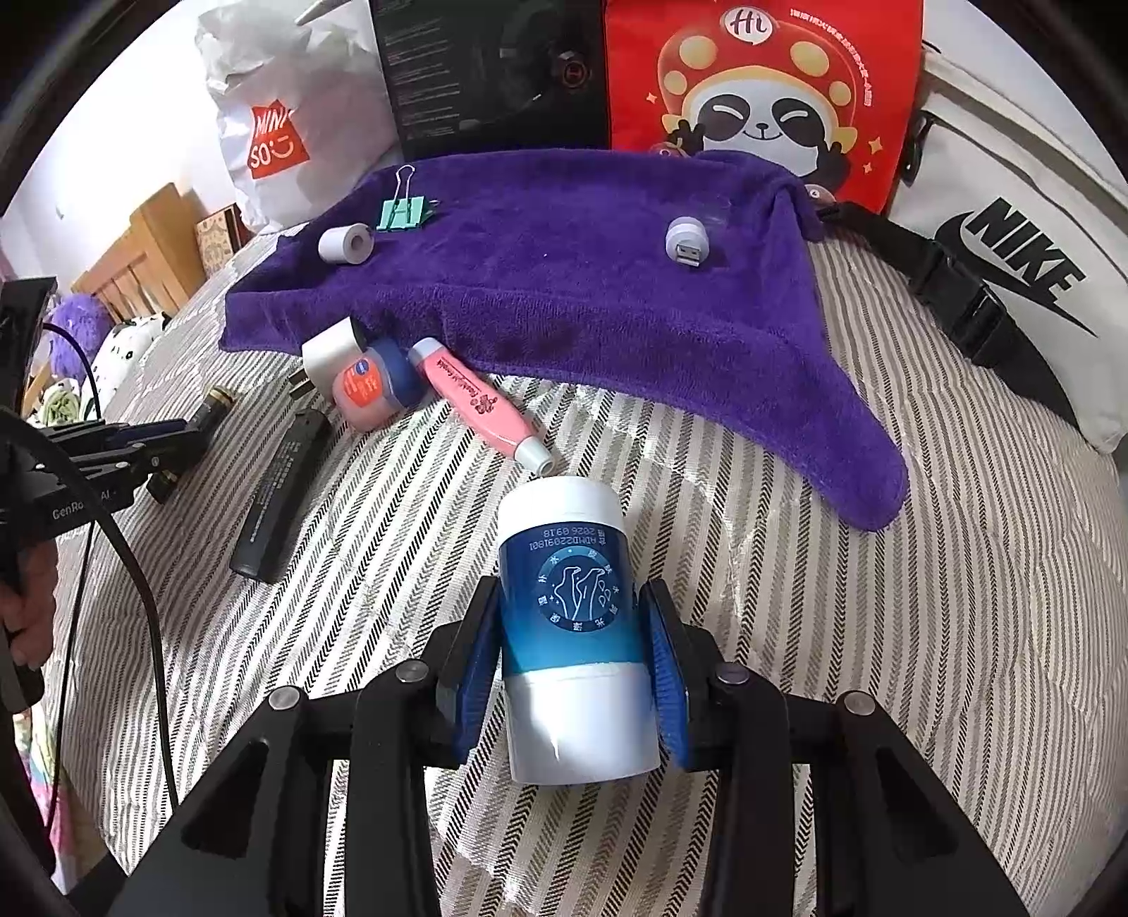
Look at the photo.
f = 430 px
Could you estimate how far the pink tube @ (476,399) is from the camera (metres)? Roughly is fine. Estimated at 0.16 m.
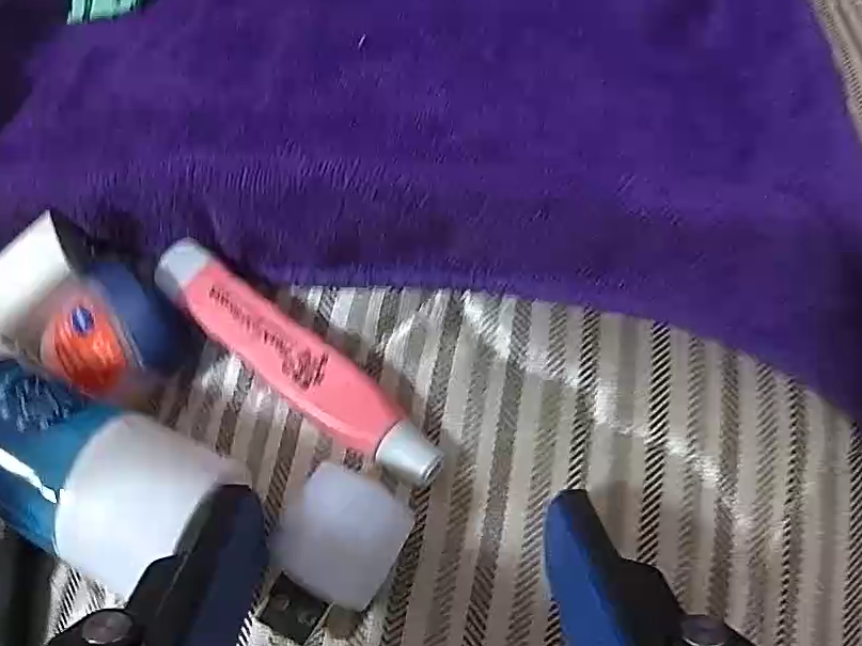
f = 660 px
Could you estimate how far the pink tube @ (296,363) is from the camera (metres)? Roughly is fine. Estimated at 0.14 m.
